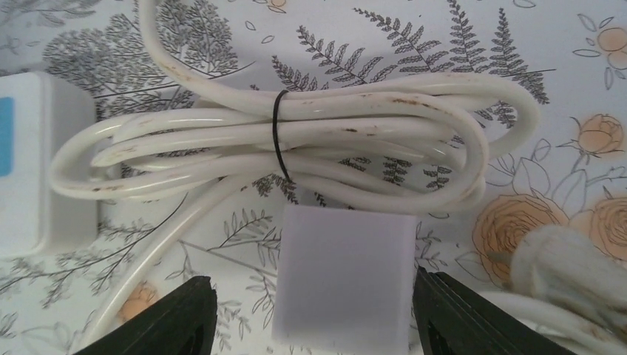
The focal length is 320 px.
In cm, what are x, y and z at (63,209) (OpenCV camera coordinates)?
(-10.5, 1.2, 13.1)

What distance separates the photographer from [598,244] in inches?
5.12

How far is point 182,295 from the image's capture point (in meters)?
0.08

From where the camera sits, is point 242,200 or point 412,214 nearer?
point 412,214

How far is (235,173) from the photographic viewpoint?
12.1cm

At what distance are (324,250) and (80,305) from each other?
125mm

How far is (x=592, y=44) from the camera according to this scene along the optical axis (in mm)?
141

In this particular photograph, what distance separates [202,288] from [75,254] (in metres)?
0.11

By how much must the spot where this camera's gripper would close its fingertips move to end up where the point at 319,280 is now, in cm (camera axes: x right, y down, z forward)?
(0.0, 0.2, 1.9)

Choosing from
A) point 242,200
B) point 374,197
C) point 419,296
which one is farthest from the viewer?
point 242,200

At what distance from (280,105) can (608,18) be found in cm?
15.4

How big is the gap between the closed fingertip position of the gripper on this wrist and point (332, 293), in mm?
19

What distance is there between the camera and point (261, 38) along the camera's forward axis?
158mm

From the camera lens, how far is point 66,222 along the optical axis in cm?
13.2

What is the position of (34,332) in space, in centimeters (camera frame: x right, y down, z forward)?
(-13.3, 7.2, 15.0)

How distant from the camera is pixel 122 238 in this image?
15.2 centimetres

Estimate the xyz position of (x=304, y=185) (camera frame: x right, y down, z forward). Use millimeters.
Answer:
(-4, 2, 129)

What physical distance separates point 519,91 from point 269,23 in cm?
11.7

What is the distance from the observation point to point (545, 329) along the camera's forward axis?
0.10m

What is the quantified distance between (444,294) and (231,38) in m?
0.15

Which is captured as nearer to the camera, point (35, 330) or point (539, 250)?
point (539, 250)

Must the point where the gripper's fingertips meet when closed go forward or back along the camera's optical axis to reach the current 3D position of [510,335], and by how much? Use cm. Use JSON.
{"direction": "back", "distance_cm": 3.7}

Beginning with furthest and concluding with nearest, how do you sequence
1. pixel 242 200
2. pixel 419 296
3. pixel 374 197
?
pixel 242 200 → pixel 374 197 → pixel 419 296

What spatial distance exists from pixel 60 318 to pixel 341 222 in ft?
0.47

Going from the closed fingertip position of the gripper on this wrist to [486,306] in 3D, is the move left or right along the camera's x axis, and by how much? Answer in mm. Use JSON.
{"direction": "right", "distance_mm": 36}

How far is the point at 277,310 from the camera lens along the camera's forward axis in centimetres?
11.5

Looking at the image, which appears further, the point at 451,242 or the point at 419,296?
the point at 451,242
